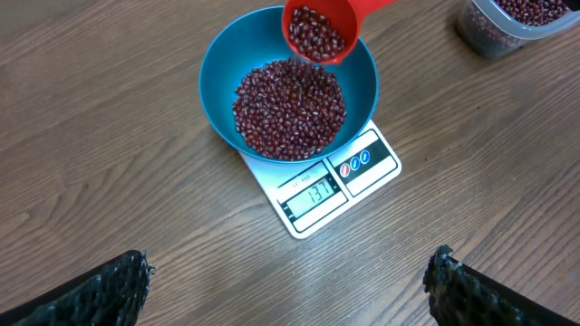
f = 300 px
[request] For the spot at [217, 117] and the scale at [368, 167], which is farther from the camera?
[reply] scale at [368, 167]
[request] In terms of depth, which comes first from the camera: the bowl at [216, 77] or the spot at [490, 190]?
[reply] bowl at [216, 77]
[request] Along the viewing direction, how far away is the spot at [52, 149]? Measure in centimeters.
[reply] 35.9
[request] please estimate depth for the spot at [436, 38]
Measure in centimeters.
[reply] 41.5
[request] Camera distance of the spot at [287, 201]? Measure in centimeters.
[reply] 32.7
